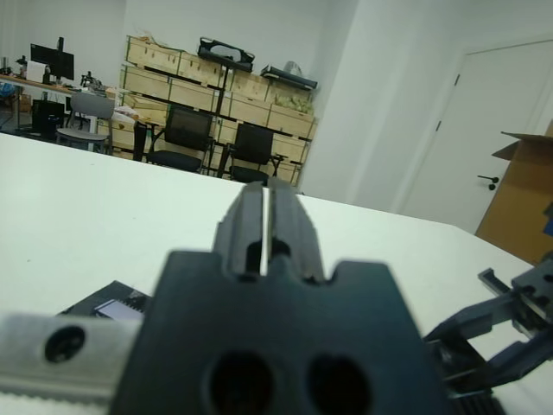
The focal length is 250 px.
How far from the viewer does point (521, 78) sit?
183.1 centimetres

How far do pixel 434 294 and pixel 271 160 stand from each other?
97.94 inches

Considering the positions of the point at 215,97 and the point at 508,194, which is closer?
the point at 508,194

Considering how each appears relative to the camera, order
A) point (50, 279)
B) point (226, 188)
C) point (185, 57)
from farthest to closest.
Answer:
1. point (185, 57)
2. point (226, 188)
3. point (50, 279)

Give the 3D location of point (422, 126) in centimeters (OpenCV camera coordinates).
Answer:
(168.6, -86.1, 266.8)

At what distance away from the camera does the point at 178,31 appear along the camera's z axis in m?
2.772

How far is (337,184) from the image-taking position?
2.789 metres

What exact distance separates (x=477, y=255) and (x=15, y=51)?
468.1cm

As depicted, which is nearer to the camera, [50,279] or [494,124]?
[50,279]

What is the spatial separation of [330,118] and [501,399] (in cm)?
268.5

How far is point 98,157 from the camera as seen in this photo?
0.557m

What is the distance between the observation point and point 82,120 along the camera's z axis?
7.869 feet

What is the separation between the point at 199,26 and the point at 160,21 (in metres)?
0.411

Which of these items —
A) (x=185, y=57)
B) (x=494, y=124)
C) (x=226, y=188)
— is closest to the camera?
(x=226, y=188)

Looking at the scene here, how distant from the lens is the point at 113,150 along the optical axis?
91.45 inches

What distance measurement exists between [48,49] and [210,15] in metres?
1.899

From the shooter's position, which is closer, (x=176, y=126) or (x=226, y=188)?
(x=226, y=188)

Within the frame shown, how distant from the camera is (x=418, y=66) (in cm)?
250.4

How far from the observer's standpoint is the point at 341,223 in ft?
1.830

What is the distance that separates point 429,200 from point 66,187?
279.3 cm

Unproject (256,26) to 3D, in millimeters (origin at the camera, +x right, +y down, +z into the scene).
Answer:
(-57, -2042, 2847)

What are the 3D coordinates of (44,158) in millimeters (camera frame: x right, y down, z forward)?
(-398, -92, 464)

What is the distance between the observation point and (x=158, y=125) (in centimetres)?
243.4
